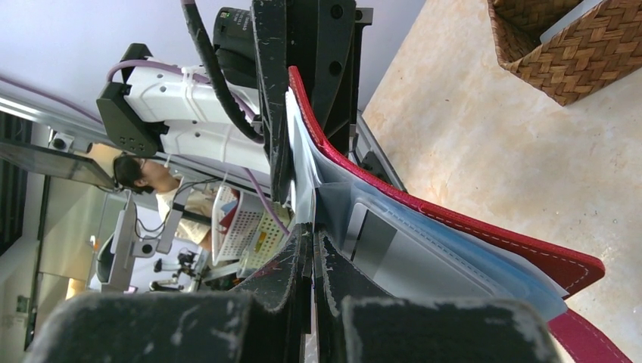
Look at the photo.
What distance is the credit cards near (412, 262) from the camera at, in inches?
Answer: 4.9 in
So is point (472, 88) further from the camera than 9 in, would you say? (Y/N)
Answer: Y
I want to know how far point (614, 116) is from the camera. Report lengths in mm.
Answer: 257 mm
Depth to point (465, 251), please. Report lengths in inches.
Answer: 4.6 in
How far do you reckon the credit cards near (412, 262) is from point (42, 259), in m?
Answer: 5.248 m
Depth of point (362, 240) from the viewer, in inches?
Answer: 5.2 in
